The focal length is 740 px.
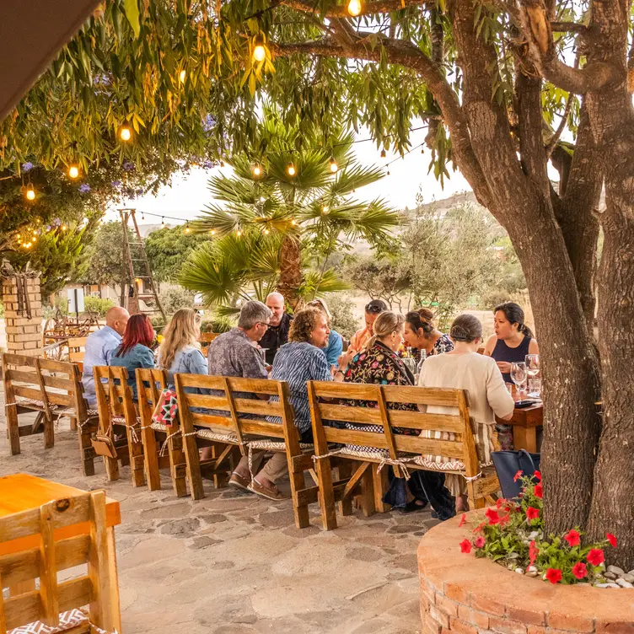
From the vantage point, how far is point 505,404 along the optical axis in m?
3.77

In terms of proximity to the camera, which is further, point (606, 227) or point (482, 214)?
point (482, 214)

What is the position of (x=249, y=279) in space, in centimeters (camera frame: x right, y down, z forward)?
(-89, -50, 972)

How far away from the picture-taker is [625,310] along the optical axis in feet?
8.26

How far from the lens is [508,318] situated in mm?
5434

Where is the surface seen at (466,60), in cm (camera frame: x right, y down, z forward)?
(59, -101, 289)

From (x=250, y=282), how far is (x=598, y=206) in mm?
7474

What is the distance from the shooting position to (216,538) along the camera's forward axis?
4.24m

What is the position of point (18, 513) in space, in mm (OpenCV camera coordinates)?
(-829, 546, 2041)

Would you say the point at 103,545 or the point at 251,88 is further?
the point at 251,88

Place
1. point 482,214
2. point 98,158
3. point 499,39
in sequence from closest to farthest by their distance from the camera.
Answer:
point 499,39 < point 98,158 < point 482,214

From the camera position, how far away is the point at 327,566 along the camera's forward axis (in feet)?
12.2

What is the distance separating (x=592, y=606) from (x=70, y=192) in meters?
8.34

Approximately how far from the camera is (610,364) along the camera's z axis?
2.55 meters

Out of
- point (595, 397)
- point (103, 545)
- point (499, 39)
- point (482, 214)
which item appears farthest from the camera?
point (482, 214)

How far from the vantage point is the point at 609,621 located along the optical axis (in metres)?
2.18

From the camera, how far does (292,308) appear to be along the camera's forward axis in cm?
913

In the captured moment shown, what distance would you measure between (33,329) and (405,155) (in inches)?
385

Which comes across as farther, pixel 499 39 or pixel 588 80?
pixel 499 39

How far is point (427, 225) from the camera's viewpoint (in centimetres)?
1348

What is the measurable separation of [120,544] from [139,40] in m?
2.78

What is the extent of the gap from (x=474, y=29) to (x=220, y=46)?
130 cm

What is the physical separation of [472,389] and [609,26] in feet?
6.30
